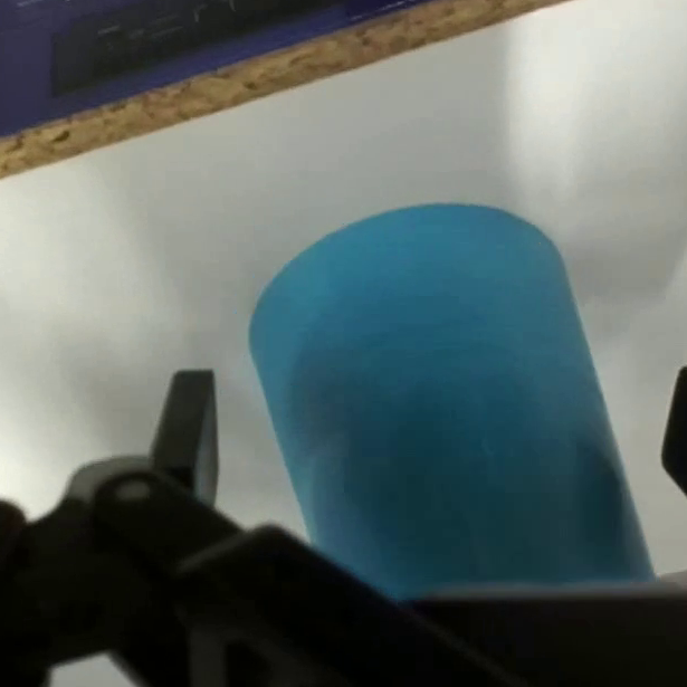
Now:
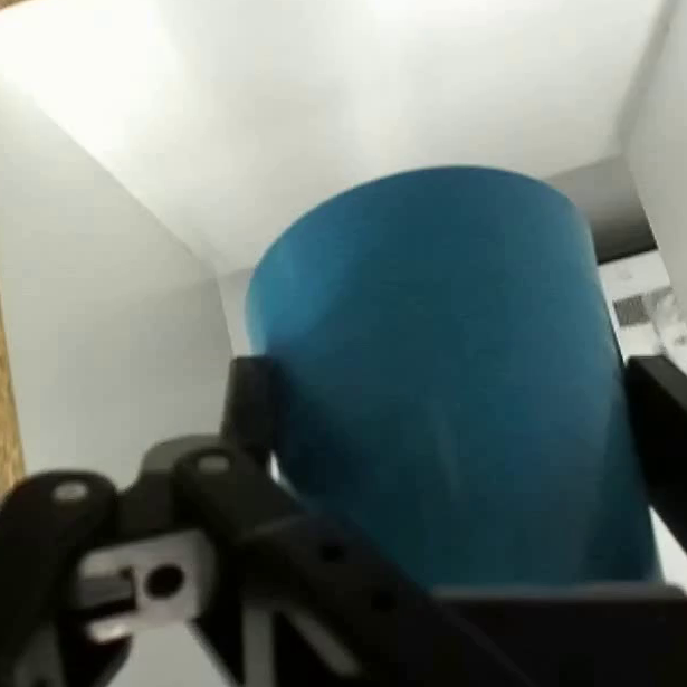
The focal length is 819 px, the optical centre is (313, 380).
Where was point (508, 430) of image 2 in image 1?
moved
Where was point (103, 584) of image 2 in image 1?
on the gripper
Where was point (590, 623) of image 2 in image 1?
on the gripper
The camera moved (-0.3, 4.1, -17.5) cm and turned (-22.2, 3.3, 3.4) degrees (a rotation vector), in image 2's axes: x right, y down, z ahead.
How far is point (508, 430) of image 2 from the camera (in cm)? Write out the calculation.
In image 1: it moved, so can't triangulate
Depth by eye ≈ 13.4 cm
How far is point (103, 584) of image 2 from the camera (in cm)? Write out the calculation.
In image 1: it moves with the camera, so can't triangulate
Depth by eye ≈ 10.7 cm
